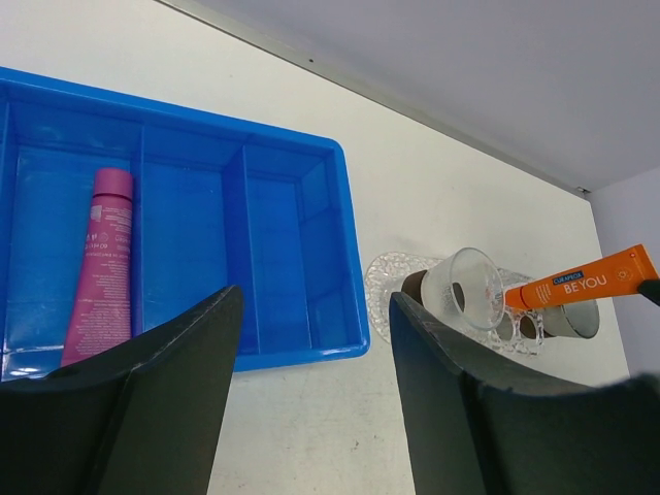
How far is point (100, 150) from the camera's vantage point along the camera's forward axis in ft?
1.086

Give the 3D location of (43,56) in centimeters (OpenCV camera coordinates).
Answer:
(-24.3, -16.8, 34.3)

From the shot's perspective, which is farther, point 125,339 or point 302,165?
point 302,165

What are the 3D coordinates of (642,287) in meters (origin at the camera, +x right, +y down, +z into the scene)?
(0.292, 0.032, 0.371)

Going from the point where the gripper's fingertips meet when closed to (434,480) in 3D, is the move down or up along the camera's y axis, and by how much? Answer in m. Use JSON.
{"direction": "down", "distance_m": 0.032}

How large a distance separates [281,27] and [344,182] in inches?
9.86

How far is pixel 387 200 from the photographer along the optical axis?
0.520 meters

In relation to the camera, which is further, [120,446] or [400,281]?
[400,281]

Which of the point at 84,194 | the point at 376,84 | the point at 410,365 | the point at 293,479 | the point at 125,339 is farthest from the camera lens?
the point at 376,84

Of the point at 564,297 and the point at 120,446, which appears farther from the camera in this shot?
the point at 564,297

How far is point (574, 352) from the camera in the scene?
0.662 m

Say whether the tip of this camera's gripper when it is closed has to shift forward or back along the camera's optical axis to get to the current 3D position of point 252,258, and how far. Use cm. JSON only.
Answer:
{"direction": "forward", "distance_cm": 18.1}

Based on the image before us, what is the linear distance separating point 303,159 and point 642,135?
0.658 metres

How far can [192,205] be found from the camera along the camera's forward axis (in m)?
0.372

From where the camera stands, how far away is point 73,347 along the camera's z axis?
0.283 meters

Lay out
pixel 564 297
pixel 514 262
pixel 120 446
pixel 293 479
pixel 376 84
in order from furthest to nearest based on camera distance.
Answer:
pixel 514 262, pixel 376 84, pixel 564 297, pixel 293 479, pixel 120 446

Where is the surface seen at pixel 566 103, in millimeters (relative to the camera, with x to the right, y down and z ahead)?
(369, -229, 619)

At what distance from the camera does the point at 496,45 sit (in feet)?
1.690

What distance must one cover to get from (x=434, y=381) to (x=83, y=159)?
1.147 feet

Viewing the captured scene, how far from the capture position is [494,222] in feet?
2.095

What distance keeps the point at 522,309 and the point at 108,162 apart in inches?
18.05

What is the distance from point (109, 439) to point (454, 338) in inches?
2.88

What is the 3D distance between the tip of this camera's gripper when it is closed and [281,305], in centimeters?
25.1

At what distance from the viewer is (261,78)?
1.526ft

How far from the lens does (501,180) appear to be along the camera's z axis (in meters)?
0.683

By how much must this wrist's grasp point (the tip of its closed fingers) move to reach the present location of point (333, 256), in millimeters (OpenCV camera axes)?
(10, -13, 225)

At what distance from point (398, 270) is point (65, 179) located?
1.159 ft
